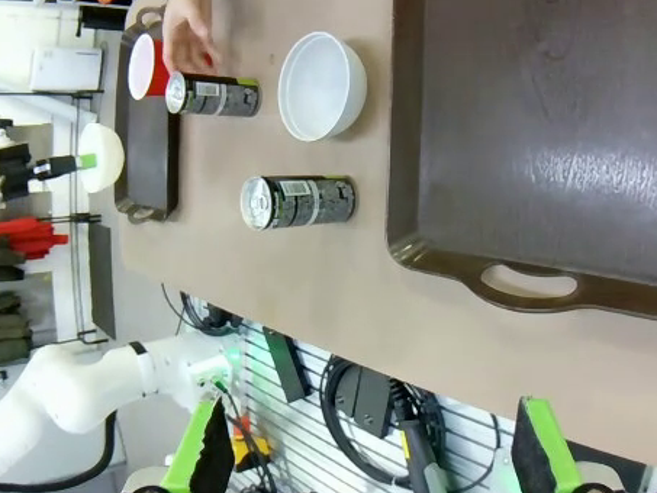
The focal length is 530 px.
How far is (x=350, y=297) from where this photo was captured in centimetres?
58.1

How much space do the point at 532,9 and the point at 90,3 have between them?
141.89 inches

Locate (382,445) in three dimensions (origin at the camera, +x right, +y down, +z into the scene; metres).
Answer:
(0.080, 0.306, 0.767)

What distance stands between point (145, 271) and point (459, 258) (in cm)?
74.9

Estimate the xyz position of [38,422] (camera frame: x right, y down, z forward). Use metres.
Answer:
(-0.520, 0.307, 0.804)

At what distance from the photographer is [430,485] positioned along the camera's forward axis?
64.6 centimetres

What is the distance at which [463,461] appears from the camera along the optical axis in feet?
2.170

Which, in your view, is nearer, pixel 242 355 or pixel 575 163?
pixel 575 163

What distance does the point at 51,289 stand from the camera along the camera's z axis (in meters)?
4.054

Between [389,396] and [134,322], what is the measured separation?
3452 mm

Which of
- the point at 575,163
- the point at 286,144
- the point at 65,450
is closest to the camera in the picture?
the point at 575,163

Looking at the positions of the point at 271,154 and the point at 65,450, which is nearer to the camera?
the point at 271,154

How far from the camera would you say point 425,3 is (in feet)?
1.515

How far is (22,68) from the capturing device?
367.4 cm

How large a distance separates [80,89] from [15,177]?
3.778 m

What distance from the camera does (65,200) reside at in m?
4.038

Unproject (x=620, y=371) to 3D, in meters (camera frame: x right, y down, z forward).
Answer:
(0.226, 0.097, 0.358)

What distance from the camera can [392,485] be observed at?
0.750 m

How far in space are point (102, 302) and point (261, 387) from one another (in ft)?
12.129

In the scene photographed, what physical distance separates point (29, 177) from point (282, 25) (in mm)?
476

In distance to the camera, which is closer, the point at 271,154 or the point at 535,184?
the point at 535,184

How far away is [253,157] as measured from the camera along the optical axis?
70.2 cm

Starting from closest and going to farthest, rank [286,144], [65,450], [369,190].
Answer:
[369,190] < [286,144] < [65,450]
